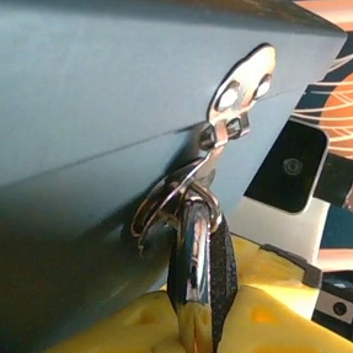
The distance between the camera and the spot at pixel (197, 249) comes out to 8.7 cm.
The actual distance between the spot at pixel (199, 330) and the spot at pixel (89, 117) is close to 3.8 cm.
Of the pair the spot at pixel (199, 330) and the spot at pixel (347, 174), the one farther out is the spot at pixel (347, 174).
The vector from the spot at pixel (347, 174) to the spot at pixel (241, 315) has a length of 16.3 cm.
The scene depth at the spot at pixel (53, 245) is 7.4 cm.
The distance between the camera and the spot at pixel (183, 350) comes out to 7.3 cm.
